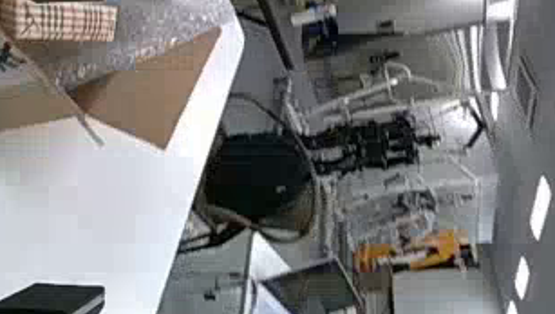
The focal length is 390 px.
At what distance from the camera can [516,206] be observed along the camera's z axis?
247.21 inches

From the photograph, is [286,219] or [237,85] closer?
[286,219]

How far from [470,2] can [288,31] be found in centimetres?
454.0

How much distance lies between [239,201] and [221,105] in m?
0.729

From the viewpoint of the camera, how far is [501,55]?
4890mm

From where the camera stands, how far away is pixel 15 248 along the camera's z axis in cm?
37.4

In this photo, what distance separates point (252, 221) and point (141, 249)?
3.282 ft

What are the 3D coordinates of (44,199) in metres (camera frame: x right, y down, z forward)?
(-0.236, 0.043, 0.408)

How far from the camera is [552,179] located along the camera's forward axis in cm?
455.8

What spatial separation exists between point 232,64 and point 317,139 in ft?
7.858

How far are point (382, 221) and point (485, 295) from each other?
5571 mm

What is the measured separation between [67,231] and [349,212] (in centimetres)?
504.3

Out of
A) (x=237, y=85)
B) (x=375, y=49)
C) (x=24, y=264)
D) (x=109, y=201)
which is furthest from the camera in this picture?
(x=375, y=49)

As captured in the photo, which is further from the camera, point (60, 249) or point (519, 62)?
point (519, 62)

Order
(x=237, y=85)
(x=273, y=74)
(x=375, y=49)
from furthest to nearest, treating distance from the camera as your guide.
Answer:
(x=375, y=49) > (x=273, y=74) > (x=237, y=85)

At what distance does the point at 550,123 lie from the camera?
4.291m

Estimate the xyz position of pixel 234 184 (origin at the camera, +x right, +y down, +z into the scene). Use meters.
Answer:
(-0.161, 0.104, 1.490)

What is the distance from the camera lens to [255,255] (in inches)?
44.65

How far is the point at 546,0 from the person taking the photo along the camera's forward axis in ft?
12.517

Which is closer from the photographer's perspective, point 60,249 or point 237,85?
point 60,249

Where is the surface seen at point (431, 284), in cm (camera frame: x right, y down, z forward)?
(374.5, 310.2, 950.7)

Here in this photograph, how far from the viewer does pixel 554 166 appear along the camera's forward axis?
439.9 centimetres

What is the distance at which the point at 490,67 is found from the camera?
4987 millimetres
